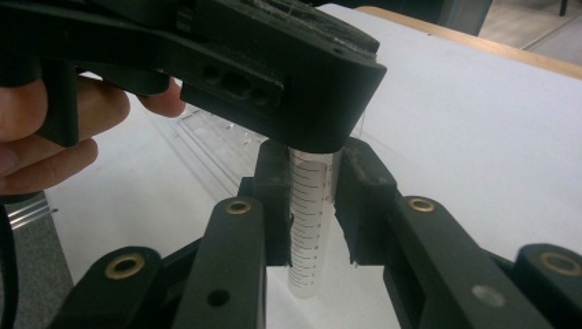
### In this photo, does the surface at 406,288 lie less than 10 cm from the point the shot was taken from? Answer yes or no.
Yes

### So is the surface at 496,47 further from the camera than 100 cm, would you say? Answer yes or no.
No

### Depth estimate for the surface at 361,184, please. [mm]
About 75 mm

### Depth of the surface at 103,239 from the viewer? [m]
About 0.194 m

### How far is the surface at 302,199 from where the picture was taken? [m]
About 0.093 m

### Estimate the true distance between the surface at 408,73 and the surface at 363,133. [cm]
About 13.6 cm

